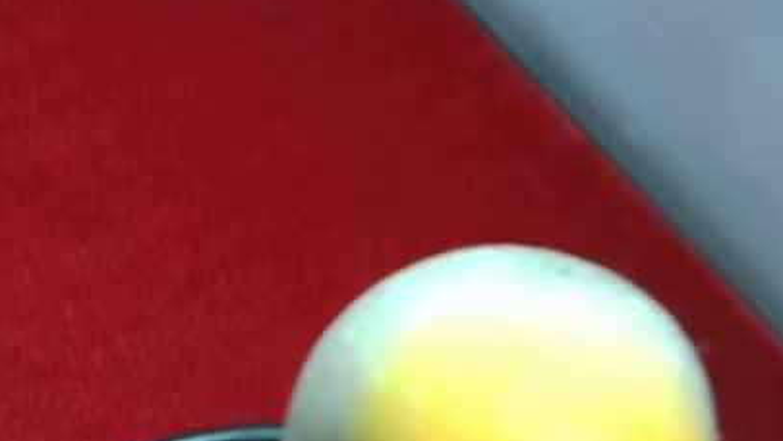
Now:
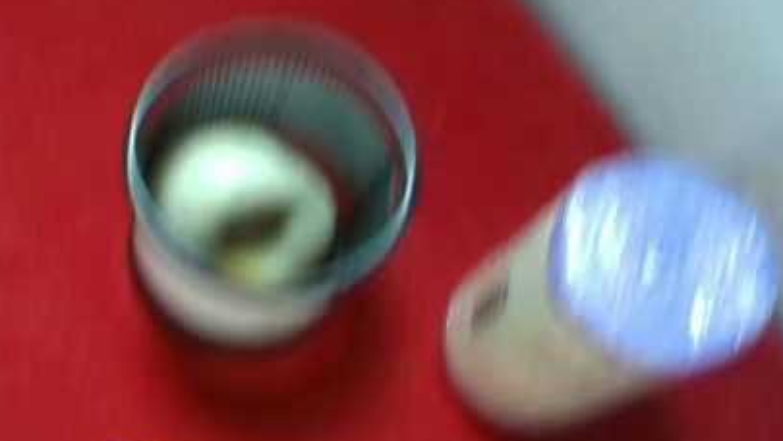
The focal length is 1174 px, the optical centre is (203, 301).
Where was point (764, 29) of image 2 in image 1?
out of view
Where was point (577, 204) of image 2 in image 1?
out of view
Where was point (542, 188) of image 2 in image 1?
out of view
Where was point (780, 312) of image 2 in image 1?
out of view
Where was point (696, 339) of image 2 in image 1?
out of view
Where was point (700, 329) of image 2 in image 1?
out of view
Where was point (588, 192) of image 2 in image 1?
out of view
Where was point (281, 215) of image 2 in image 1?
out of view
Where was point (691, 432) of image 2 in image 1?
out of view
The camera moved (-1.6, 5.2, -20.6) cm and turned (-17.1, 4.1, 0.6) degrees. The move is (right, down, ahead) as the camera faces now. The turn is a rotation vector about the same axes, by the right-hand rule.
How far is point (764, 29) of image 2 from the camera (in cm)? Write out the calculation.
Match in image 1: out of view, so can't triangulate
Estimated depth ≈ 40.2 cm
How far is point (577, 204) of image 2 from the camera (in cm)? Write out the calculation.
Match in image 1: out of view, so can't triangulate
Estimated depth ≈ 33.2 cm
